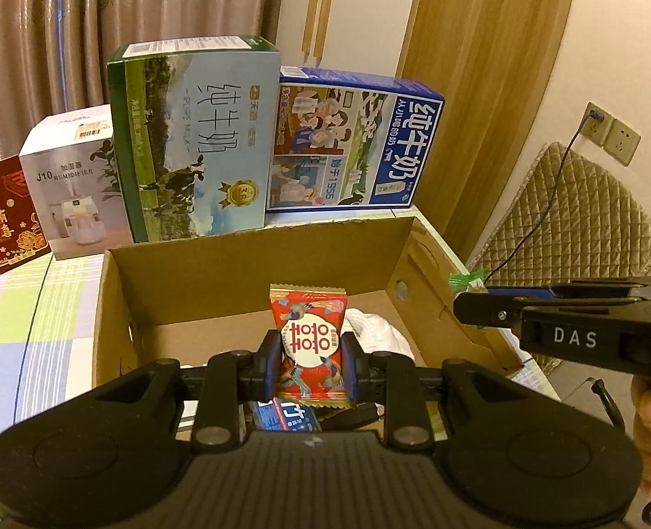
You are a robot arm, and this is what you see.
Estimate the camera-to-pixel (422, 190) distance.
It's 78 cm away.

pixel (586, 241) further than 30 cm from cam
yep

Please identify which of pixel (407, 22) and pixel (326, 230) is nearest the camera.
It looks like pixel (326, 230) is nearer.

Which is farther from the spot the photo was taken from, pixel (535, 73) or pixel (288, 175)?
The more distant is pixel (535, 73).

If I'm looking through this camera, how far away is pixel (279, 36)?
Somewhere near 104 cm.

